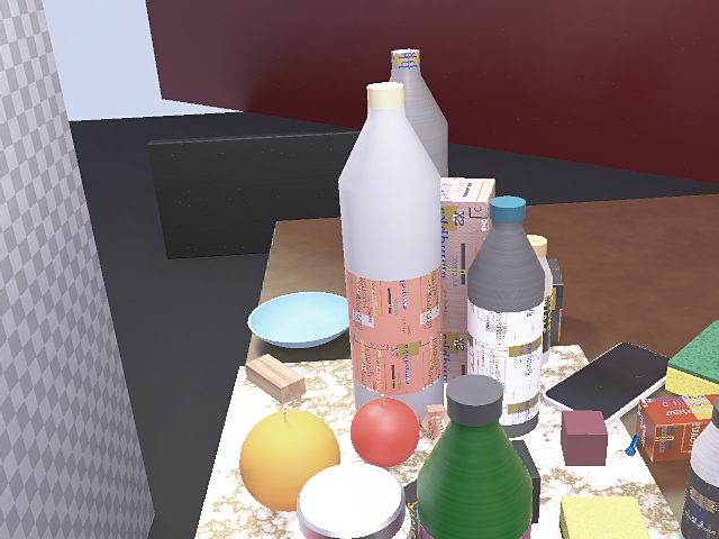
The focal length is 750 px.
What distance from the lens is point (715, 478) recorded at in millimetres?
492

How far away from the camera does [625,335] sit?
0.835 m

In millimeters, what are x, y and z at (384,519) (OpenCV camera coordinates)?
(14, 137, 409)

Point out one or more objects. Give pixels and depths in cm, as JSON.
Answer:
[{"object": "phone", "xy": [610, 382], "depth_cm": 73.4}, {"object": "bowl", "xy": [300, 319], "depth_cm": 91.1}, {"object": "bottle", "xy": [474, 471], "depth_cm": 38.9}]

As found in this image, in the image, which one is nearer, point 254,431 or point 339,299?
point 254,431

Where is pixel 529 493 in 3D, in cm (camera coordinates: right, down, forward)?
(9.3, 12.2, 40.4)

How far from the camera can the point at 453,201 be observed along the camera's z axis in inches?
26.96

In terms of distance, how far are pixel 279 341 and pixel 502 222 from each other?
1.034 ft

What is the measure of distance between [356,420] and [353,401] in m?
0.108

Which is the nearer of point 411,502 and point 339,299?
point 411,502

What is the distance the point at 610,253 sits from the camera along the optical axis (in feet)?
3.435

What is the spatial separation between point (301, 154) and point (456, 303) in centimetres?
191.6

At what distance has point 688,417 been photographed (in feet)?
2.058

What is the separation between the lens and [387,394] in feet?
2.244

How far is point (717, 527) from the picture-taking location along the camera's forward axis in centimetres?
50.4

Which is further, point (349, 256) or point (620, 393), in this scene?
point (620, 393)

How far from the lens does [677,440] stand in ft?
2.051

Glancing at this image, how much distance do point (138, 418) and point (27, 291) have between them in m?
0.879
